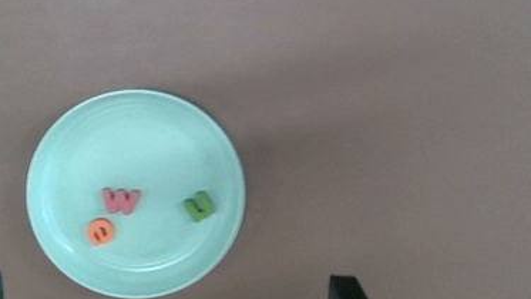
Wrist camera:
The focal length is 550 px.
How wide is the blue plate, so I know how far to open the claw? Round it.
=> approx. 20 cm
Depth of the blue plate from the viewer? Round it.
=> approx. 52 cm
